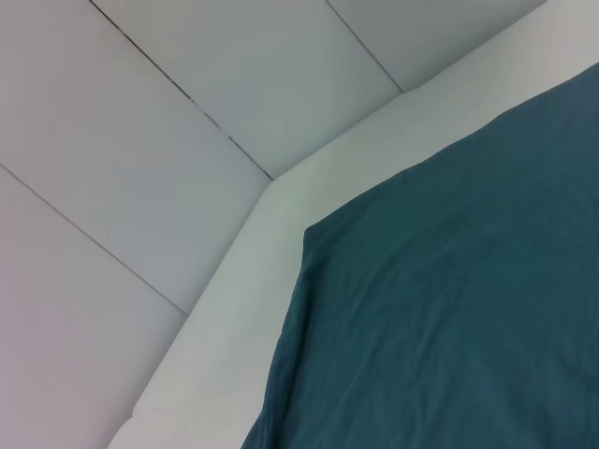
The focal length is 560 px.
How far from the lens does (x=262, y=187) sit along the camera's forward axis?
1.260m

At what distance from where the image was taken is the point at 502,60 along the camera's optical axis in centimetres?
78.2

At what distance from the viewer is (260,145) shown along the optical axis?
122.0cm

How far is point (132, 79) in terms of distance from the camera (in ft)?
3.669

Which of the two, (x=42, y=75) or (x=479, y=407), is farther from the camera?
(x=42, y=75)

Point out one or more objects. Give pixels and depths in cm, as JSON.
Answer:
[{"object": "pale tiled floor", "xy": [141, 141], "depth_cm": 109.5}]

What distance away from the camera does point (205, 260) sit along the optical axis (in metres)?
1.111

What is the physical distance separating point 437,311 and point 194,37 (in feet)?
2.602

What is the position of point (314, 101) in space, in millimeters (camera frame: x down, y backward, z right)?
(-241, -1085, 19)

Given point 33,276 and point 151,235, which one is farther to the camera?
point 151,235

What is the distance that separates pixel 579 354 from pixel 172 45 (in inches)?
38.02

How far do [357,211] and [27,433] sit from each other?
0.563 m

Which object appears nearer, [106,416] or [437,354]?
[437,354]

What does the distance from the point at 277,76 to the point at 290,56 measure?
55 millimetres

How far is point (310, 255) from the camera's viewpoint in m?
0.758

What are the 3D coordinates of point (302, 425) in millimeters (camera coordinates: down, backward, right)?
(177, -510, -2)

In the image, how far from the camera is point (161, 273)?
1037 mm

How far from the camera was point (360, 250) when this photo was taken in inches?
26.96
